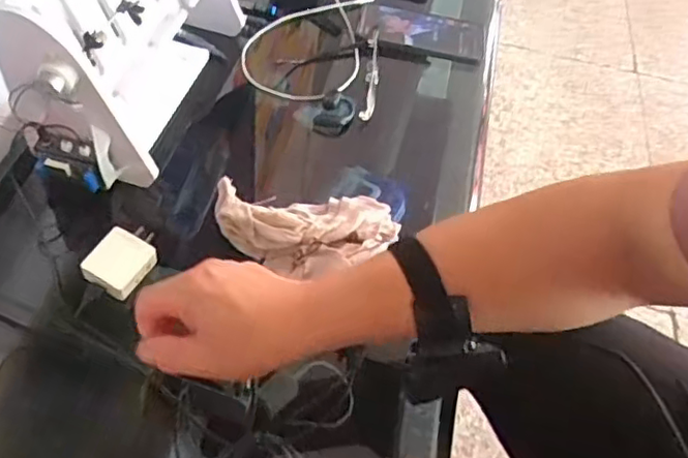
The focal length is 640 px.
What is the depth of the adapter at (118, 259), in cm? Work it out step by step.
Opposite edges: (140, 237), (99, 287)
True size across the line of sight ≈ 5.7 cm
Size in the image = √((140 − 99)² + (287 − 237)²) = 65 px
Distance = focal length × true size / size in the image = 640 × 5.7 / 65 = 56.1 cm
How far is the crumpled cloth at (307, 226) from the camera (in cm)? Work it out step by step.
Opposite edges: (213, 211), (399, 235)
True size across the line of sight ≈ 17.4 cm
Size in the image = √((399 − 213)² + (235 − 211)²) = 188 px
Distance = focal length × true size / size in the image = 640 × 17.4 / 188 = 59.2 cm
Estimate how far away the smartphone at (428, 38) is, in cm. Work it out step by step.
Opposite edges: (357, 25), (484, 49)
True size across the line of sight ≈ 16.7 cm
Size in the image = √((484 − 357)² + (49 − 25)²) = 129 px
Distance = focal length × true size / size in the image = 640 × 16.7 / 129 = 82.9 cm
